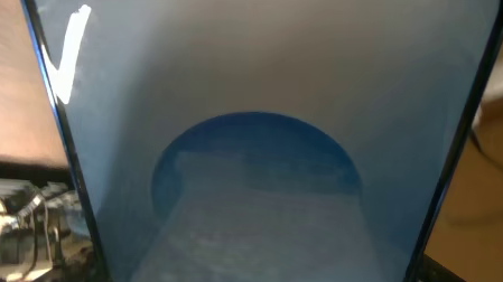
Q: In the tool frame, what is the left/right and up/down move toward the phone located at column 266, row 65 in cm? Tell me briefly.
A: Translate 0.1 cm right and 5.7 cm up.
